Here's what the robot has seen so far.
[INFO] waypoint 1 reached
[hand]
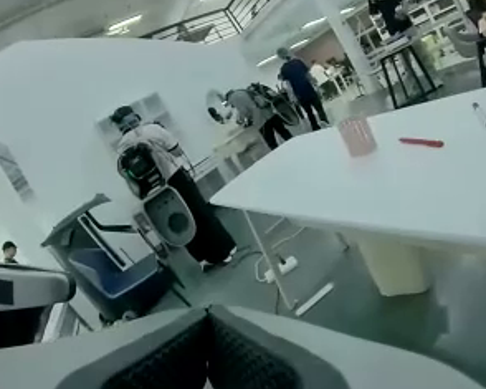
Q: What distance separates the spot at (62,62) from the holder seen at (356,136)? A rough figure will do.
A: 3.7 m
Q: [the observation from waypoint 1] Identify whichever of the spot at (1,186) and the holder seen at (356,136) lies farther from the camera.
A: the spot at (1,186)
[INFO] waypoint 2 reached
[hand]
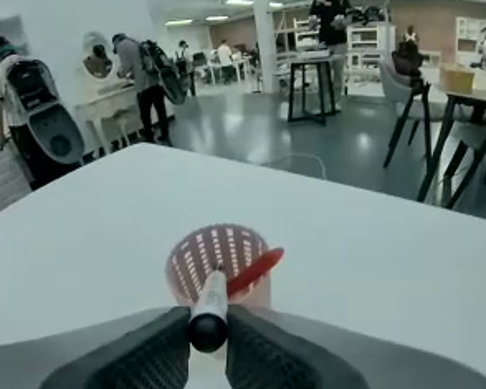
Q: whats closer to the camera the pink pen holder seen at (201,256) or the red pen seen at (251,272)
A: the red pen
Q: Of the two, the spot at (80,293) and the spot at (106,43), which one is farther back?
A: the spot at (106,43)
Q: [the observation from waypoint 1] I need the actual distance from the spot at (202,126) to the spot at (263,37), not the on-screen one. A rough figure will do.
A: 3.5 m
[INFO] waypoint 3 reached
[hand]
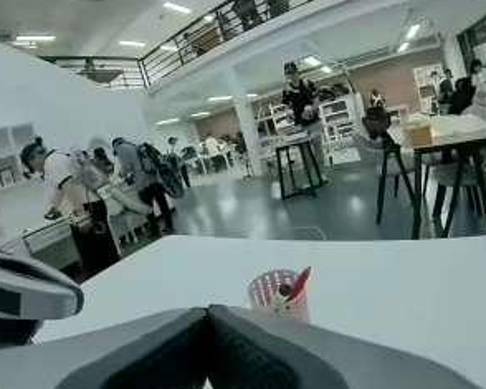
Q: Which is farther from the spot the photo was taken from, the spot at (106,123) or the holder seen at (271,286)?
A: the spot at (106,123)
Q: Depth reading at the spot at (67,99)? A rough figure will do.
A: 2.7 m
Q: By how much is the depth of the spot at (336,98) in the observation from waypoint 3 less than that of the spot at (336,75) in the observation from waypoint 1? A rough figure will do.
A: 1.1 m
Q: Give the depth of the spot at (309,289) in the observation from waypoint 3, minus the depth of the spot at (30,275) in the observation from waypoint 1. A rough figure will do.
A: 0.3 m
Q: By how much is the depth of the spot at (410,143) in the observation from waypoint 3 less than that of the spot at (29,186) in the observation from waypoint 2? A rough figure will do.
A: 0.5 m
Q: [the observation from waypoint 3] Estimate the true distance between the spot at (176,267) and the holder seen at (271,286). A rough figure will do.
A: 0.4 m
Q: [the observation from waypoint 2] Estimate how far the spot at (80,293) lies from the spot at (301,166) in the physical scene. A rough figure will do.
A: 2.0 m
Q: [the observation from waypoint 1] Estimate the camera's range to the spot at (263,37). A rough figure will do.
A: 5.4 m
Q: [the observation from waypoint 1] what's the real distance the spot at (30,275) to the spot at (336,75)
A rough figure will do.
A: 6.3 m
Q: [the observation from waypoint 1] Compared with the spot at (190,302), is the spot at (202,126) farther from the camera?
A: yes
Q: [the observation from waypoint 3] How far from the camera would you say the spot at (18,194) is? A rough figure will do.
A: 2.1 m
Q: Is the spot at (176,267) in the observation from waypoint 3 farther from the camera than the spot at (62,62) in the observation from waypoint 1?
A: no
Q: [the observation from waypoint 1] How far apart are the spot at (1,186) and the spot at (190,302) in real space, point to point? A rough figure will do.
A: 2.1 m
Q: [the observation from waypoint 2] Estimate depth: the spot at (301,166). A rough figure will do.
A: 2.1 m
